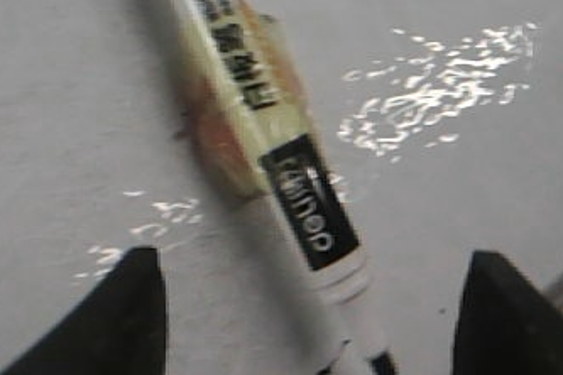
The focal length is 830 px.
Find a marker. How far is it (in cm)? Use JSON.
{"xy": [254, 114], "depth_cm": 18.1}
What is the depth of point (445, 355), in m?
0.209
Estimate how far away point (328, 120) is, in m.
0.210
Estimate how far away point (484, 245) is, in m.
0.223
